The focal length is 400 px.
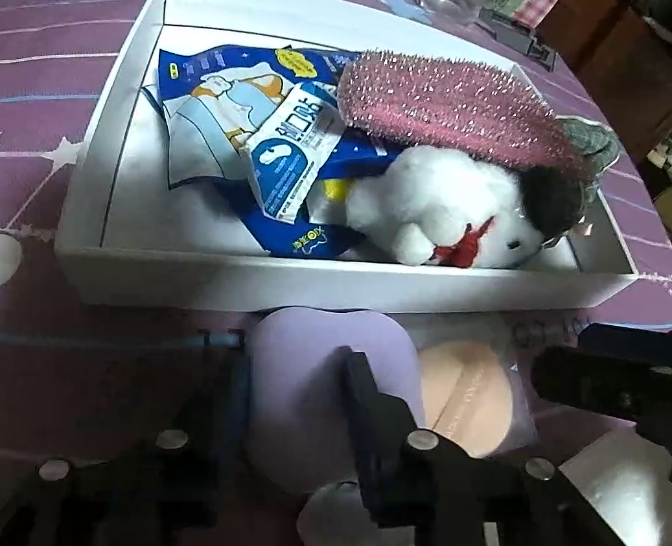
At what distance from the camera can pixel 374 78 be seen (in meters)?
0.143

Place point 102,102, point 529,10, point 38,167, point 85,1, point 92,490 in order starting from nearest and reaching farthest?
point 92,490, point 102,102, point 38,167, point 85,1, point 529,10

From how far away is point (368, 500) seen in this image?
73mm

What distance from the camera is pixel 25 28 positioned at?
17.1 centimetres

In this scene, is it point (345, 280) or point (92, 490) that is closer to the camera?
point (92, 490)

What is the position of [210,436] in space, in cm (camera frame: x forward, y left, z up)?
(7.6, 2.6, -3.5)

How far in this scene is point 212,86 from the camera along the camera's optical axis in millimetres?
145

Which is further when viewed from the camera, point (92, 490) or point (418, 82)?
point (418, 82)

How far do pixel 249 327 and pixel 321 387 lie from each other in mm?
36

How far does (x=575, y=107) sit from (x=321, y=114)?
1.280ft

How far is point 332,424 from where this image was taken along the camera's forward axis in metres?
0.114

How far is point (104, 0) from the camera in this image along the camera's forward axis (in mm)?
206

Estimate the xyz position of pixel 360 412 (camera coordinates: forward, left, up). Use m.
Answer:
(0.093, -0.006, -0.034)

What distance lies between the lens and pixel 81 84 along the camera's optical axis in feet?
0.537

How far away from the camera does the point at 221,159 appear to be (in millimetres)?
126

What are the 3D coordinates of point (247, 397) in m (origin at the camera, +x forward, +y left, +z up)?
(0.109, 0.025, -0.036)

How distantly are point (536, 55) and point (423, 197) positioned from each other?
0.431 metres

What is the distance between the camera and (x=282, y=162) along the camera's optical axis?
0.128 metres

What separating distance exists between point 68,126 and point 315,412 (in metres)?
0.169

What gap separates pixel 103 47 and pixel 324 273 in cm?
20.3

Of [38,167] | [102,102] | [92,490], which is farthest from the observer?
[38,167]

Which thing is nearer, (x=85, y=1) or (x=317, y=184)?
(x=317, y=184)

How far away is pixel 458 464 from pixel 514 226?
8.8cm
